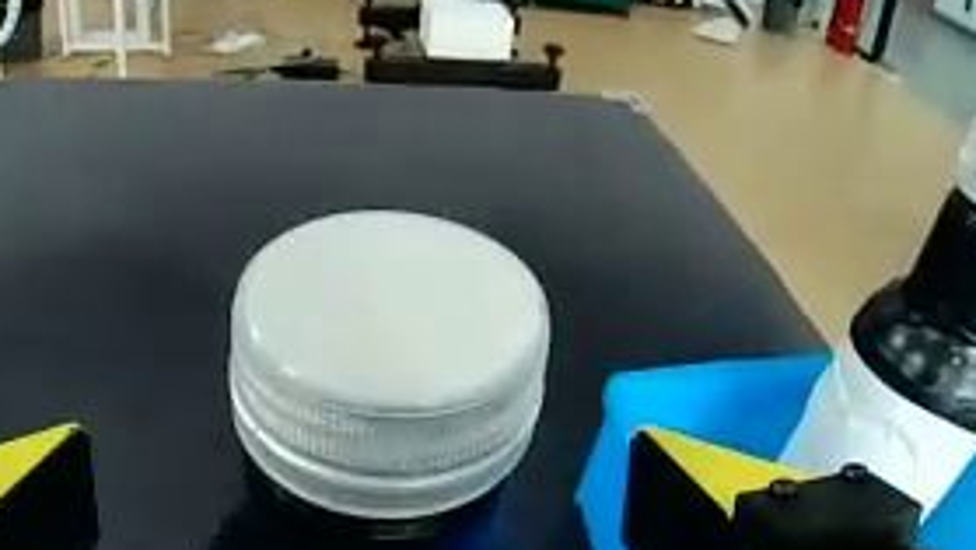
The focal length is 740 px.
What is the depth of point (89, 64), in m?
2.650
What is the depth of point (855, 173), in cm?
239.2
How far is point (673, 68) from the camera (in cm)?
314.5
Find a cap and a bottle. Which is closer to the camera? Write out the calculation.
Cap: pixel (390, 334), depth ≈ 8.3 cm
Bottle: pixel (911, 394), depth ≈ 16.6 cm
Compare the depths: 8.3 < 16.6
Answer: cap
